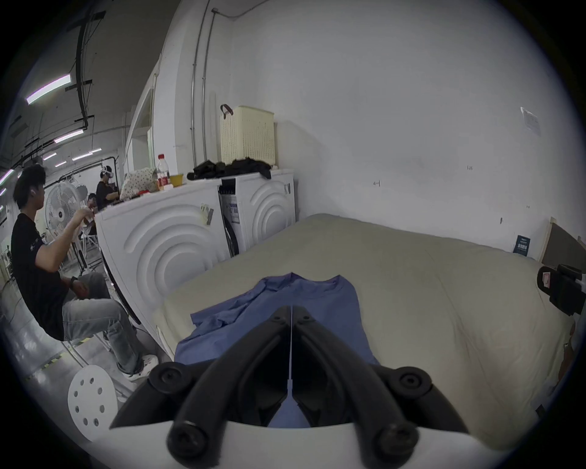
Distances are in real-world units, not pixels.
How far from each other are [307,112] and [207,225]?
1097mm

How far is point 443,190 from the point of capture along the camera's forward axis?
0.793m

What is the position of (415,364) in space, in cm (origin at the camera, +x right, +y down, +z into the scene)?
(26.4, 27.8, 24.1)

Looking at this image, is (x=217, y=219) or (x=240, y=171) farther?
(x=240, y=171)

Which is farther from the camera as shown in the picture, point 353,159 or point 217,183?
point 353,159

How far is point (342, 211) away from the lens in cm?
125.5

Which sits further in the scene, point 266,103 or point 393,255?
point 266,103

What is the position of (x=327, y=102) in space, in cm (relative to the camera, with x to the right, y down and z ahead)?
(25.0, -96.1, 99.7)

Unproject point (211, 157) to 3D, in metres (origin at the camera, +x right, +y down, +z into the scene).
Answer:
(-0.796, -0.766, 1.466)

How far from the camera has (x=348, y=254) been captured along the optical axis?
70.0 cm

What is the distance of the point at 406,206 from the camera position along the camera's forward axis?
3.207 ft

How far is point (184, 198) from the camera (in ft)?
1.942

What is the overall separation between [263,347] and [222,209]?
935mm

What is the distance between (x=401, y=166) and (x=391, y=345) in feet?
3.380

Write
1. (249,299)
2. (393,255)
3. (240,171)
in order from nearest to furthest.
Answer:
(249,299), (393,255), (240,171)

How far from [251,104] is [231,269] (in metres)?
1.576

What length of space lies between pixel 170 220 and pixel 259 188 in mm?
525

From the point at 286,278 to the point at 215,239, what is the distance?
41.9 cm

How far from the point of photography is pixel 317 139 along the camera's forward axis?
1152mm

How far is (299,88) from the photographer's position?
3.440 ft

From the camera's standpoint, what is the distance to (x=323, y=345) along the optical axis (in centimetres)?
6.6

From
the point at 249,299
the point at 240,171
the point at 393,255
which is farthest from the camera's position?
the point at 240,171

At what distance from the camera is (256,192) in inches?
36.76
